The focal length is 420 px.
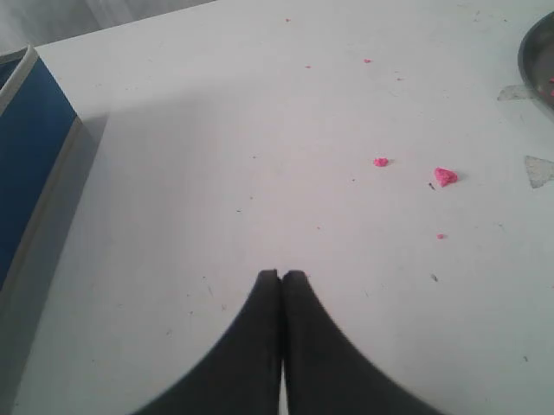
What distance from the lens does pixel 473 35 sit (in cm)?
43.3

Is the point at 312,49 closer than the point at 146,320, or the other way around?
the point at 146,320

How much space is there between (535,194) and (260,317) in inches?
10.12

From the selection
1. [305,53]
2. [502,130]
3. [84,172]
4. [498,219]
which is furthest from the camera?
[305,53]

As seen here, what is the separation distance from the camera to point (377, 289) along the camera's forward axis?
0.842ft

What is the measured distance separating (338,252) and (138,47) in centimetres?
45.8

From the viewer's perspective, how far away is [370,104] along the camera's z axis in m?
0.386

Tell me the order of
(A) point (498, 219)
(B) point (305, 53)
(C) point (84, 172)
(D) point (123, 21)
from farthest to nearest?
1. (D) point (123, 21)
2. (B) point (305, 53)
3. (C) point (84, 172)
4. (A) point (498, 219)

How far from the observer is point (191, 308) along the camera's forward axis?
27.8 cm

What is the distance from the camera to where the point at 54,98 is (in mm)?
448

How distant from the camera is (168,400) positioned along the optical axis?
6.2cm

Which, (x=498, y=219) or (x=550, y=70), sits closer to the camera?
(x=498, y=219)

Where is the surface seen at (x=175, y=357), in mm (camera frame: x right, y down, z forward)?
(-60, 101, 256)

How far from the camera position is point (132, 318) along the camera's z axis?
0.284 meters

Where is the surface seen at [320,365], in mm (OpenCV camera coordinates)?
(8, 30, 72)

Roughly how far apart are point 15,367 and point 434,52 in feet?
1.437

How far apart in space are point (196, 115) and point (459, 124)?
0.817 feet

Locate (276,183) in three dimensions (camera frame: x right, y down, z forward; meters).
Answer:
(0.001, -0.004, 0.340)

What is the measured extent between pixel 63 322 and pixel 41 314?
2.2cm

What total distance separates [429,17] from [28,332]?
486 mm

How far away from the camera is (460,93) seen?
1.210 feet

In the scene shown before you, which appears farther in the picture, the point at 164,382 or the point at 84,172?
the point at 84,172

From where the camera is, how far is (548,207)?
0.271 metres
